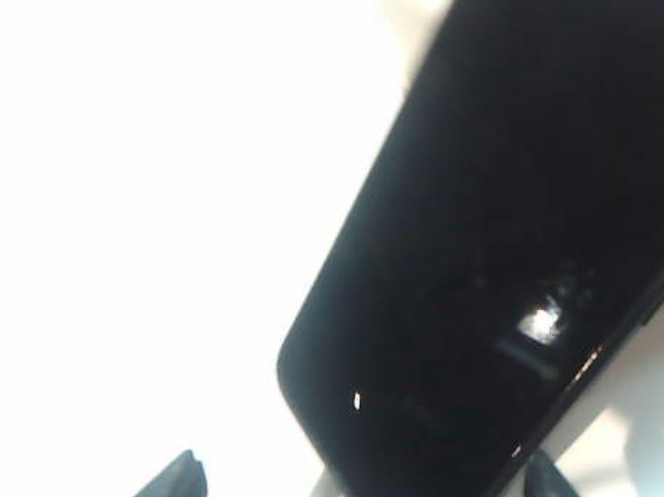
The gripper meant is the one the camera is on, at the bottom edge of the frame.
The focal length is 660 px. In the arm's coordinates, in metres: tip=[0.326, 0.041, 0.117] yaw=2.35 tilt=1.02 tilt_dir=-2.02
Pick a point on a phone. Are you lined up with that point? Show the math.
Phone: at (616, 71)
Where the gripper would land if it went straight down: (527, 482)
Gap right in the picture ≈ 0.036 m
Gap up in the picture ≈ 0.074 m
Picture right, in the arm's axes = (cos(yaw), sin(yaw)) = (cos(2.35), sin(2.35)) = (-0.703, 0.711)
Picture up, in the arm's axes = (-sin(yaw), cos(yaw)) = (-0.711, -0.703)
Move = gap right · picture right + gap up · picture up = 0.036 · (-0.703, 0.711) + 0.074 · (-0.711, -0.703) = (-0.078, -0.026) m
New position = tip + move = (0.326, 0.041) + (-0.078, -0.026) = (0.248, 0.015) m
Length of the move = √((-0.078)² + (-0.026)²) = 0.082 m
Lined up (within 0.02 m)? 0.082 ≥ 0.02, so no
